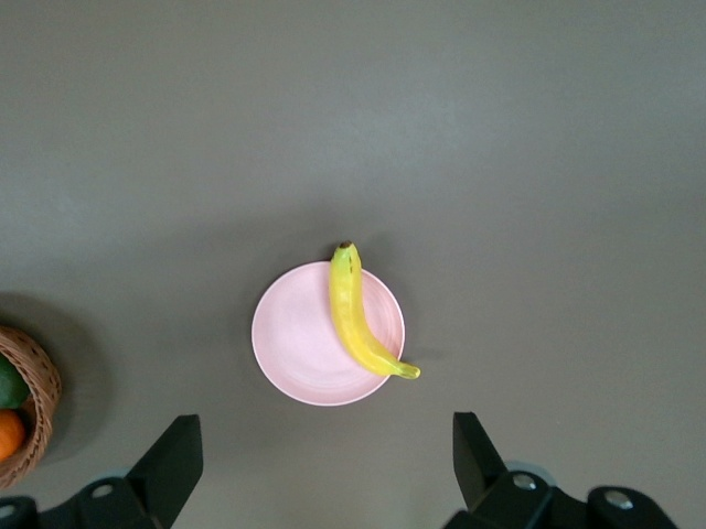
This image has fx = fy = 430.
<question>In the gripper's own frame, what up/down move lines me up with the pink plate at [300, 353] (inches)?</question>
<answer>down by 4.1 in</answer>
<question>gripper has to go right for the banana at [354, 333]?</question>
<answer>yes</answer>
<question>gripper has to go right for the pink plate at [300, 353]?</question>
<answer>no</answer>
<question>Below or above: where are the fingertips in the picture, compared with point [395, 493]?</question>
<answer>above</answer>
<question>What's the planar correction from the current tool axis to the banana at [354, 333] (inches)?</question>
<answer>right by 0.5 in; down by 2.6 in</answer>
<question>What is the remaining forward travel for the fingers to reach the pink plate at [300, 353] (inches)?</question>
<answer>15.8 in</answer>
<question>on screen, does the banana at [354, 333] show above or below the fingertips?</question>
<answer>above</answer>
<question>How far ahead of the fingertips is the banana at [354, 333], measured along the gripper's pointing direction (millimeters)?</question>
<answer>362 mm</answer>
